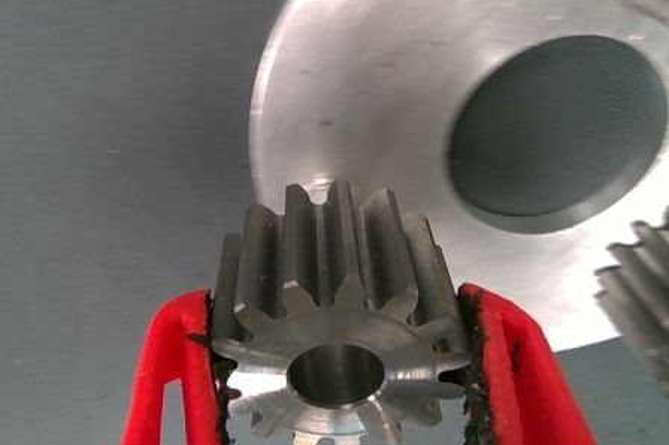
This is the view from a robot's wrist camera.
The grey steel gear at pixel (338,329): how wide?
about 3.6 centimetres
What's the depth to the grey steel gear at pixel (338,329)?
about 8.3 centimetres
